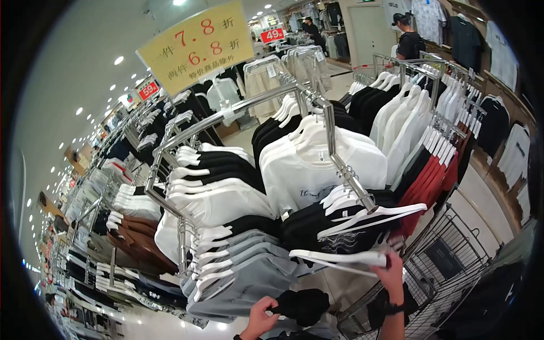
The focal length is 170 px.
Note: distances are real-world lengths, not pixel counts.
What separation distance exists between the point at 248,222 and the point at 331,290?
1.100m

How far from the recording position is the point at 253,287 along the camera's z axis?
2.285ft

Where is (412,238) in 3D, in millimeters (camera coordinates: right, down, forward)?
(1260, 578, 1161)

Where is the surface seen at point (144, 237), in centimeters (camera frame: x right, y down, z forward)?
(-68.6, 32.5, 67.1)

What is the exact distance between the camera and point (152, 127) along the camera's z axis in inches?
66.42

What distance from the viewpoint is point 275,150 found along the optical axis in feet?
2.052

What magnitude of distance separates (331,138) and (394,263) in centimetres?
39.1

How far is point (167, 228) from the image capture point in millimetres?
542

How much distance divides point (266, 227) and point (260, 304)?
421 mm

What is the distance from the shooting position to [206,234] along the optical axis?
57.9 centimetres

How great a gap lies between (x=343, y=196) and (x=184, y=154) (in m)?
0.639

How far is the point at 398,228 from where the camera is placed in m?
0.756

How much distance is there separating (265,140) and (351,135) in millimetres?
362

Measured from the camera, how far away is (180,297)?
56.2 cm

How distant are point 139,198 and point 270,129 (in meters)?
0.789

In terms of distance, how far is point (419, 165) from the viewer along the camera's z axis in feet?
2.097

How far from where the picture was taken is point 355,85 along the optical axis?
3.366 ft

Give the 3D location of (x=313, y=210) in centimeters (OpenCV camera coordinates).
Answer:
(13.2, 12.6, 60.0)
